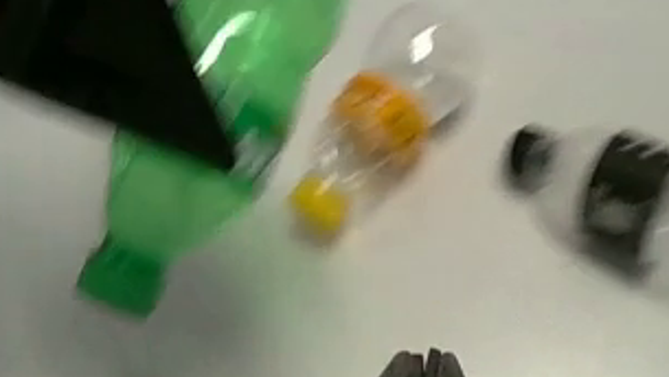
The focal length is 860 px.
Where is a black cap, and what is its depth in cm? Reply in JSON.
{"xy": [534, 143], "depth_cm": 51.3}
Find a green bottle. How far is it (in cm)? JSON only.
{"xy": [259, 3], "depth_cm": 39.1}
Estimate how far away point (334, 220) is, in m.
0.511
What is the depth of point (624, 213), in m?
0.461
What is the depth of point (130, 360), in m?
0.485
